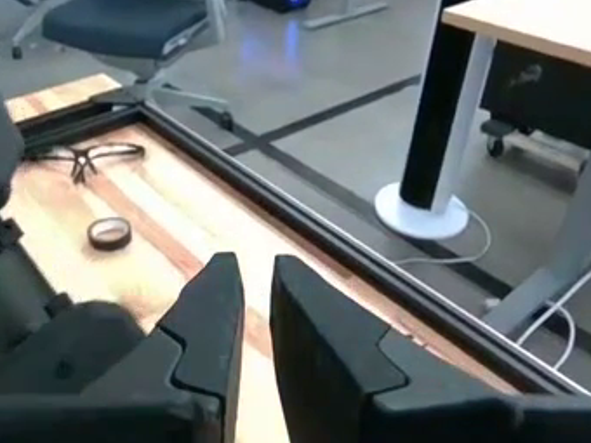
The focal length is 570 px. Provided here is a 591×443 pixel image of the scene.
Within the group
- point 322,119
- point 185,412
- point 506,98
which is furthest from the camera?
point 322,119

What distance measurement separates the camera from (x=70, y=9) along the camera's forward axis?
1.902m

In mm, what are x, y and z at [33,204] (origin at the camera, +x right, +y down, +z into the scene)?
(-299, -19, 615)

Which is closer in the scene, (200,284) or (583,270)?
(200,284)

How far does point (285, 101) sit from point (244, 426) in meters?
2.303

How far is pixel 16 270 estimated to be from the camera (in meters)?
0.234

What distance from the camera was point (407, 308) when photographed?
1.750 feet

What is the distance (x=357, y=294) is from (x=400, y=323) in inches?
1.88

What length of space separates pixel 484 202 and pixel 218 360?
2087 millimetres

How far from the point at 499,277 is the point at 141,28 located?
1.339 metres

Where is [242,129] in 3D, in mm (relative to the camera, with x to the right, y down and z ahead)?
(-229, -390, 2376)

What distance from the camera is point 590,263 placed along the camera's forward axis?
1788mm

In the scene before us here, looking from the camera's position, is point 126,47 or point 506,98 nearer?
point 126,47

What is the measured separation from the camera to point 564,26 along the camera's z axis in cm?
112.9

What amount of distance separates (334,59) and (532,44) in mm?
2057

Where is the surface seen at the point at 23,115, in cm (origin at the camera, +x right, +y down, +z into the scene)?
(-39.3, -15.3, 76.9)

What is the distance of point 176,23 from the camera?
1832 millimetres

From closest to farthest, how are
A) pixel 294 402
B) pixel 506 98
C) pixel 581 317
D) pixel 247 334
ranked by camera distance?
1. pixel 294 402
2. pixel 247 334
3. pixel 581 317
4. pixel 506 98

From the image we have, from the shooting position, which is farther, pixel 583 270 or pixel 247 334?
pixel 583 270

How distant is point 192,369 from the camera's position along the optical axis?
0.064 meters

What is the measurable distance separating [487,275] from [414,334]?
4.329 feet

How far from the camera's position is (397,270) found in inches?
21.77

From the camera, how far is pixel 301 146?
90.43 inches
